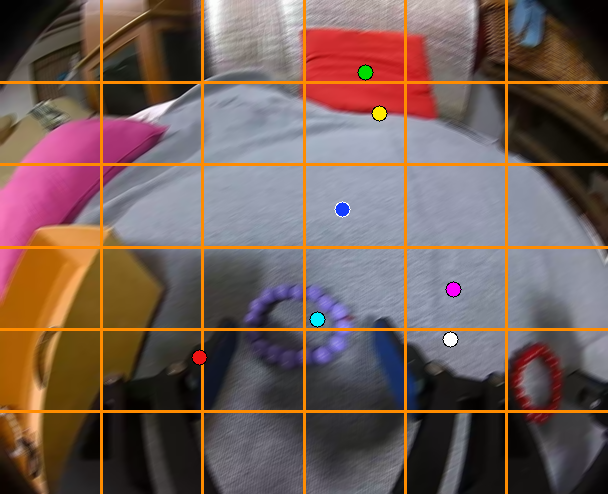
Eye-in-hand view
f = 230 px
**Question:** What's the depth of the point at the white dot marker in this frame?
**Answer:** ~11.1 centimetres

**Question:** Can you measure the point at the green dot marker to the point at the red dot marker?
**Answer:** ~72.4 centimetres

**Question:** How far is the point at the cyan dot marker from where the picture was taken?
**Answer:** ~13.0 centimetres

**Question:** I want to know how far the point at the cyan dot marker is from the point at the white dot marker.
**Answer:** ~8.1 centimetres

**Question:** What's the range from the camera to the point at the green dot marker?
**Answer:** ~47.9 centimetres

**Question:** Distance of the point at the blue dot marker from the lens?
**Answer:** ~19.0 centimetres

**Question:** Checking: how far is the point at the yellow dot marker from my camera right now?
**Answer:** ~49.3 centimetres

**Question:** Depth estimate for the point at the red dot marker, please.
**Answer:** ~7.8 centimetres

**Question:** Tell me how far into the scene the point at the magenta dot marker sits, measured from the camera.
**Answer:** ~13.1 centimetres

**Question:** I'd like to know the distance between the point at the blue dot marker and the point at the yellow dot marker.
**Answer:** ~48.4 centimetres

